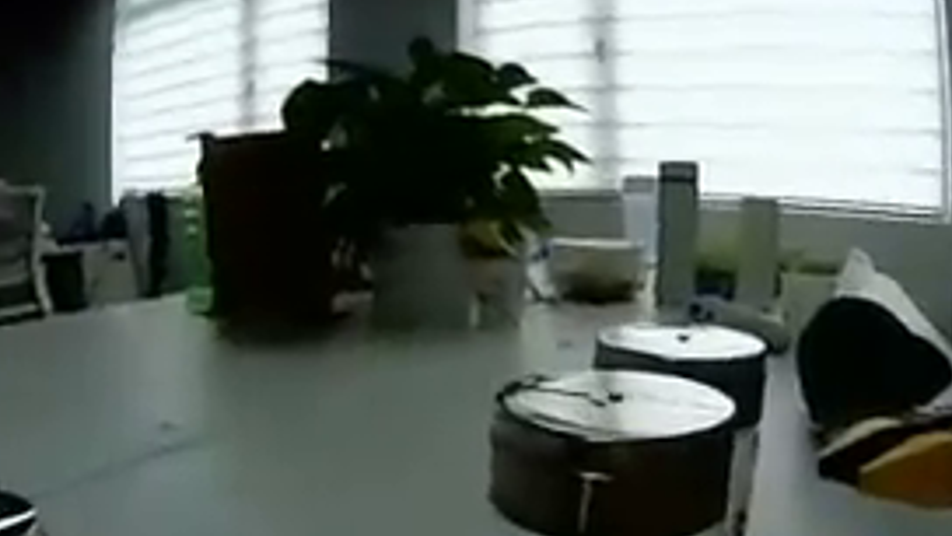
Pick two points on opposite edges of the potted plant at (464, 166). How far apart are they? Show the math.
Actual size ≈ 31.4 cm
Opposite edges: (331, 223), (556, 128)
Size in pixels = √((556 - 331)² + (223 - 128)²) = 244 px
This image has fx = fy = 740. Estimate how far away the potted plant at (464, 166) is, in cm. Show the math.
Depth = focal length · actual size / size in pixels = 740 · 31.4 / 244 = 95.2 cm
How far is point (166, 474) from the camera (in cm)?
43.8
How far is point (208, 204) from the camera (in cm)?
101.6
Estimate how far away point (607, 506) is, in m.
0.137
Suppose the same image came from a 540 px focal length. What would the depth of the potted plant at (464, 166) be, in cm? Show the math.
Depth = focal length · actual size / size in pixels = 540 · 31.4 / 244 = 69.5 cm
